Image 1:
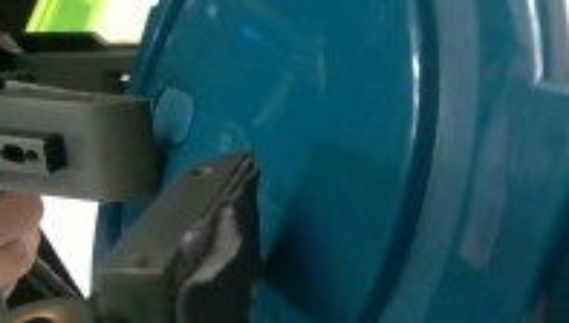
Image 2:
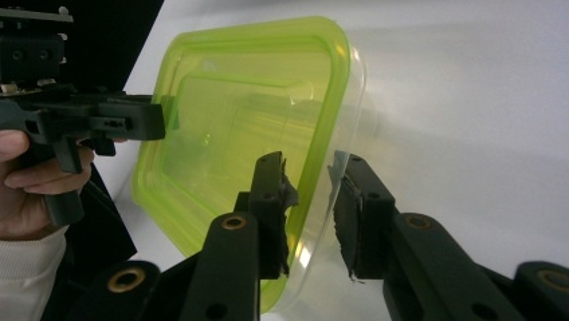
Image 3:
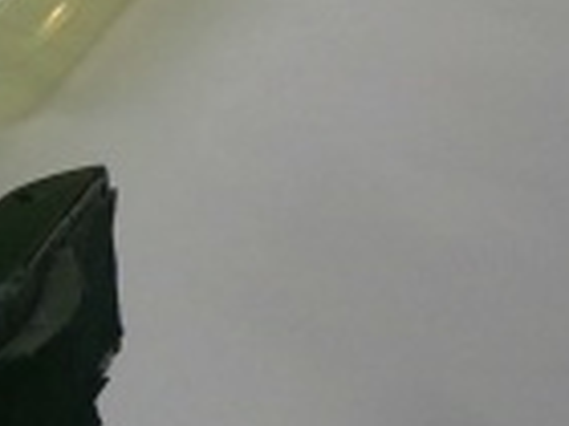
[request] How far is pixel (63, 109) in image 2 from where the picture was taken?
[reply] The camera depth at pixel (63, 109) in image 2 is 18.7 cm.
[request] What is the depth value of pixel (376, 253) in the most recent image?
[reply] From where the picture was taken, pixel (376, 253) in the most recent image is about 19.7 cm away.
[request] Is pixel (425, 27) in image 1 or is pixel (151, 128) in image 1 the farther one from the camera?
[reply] When pixel (425, 27) in image 1 and pixel (151, 128) in image 1 are compared by camera distance, the farther is pixel (151, 128) in image 1.
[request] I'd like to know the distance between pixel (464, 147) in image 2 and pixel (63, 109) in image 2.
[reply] distance from pixel (464, 147) in image 2 to pixel (63, 109) in image 2 is roughly 22.8 cm
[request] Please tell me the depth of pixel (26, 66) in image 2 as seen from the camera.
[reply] The image puts pixel (26, 66) in image 2 at a depth of 19.8 cm.
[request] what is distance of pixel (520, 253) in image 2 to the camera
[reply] Relative to the camera, pixel (520, 253) in image 2 sits at a depth of 9.6 cm.
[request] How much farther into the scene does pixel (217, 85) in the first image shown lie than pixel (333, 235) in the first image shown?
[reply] Pixel (217, 85) in the first image shown is more remote from the camera than pixel (333, 235) in the first image shown by 6.5 cm.
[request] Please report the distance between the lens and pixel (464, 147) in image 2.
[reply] The range from the camera to pixel (464, 147) in image 2 is 11.5 cm.
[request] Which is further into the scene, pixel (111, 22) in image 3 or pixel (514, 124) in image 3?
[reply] Of pixel (111, 22) in image 3 and pixel (514, 124) in image 3, the one sitting further away is pixel (111, 22) in image 3.
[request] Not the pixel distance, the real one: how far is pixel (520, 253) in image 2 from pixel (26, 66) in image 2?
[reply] The straight-line distance between pixel (520, 253) in image 2 and pixel (26, 66) in image 2 is 29.0 cm.
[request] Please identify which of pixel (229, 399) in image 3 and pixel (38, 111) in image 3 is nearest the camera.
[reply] Of pixel (229, 399) in image 3 and pixel (38, 111) in image 3, the camera is closer to pixel (229, 399) in image 3.
